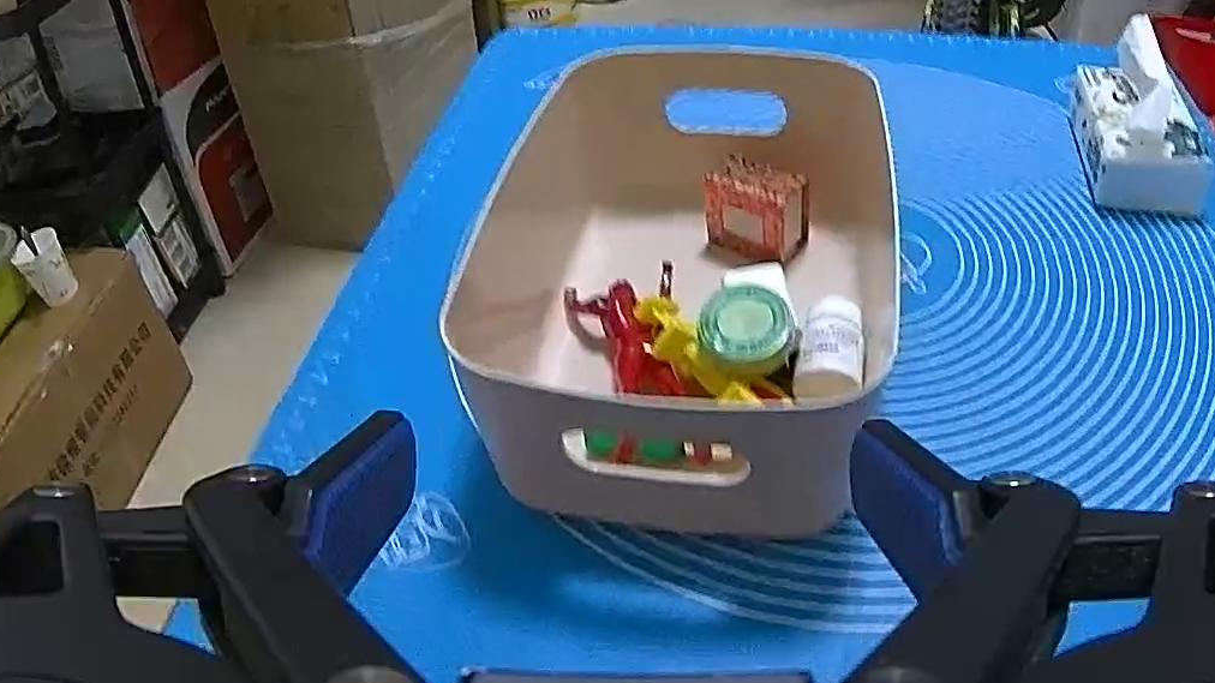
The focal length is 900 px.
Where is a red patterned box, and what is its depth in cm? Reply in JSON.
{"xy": [755, 214], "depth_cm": 56.6}
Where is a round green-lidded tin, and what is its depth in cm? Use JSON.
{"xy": [742, 327], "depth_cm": 44.9}
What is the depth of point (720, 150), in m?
0.61
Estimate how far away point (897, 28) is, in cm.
188.0
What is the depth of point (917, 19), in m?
1.90
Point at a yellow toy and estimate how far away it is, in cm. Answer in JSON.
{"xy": [680, 352], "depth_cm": 47.4}
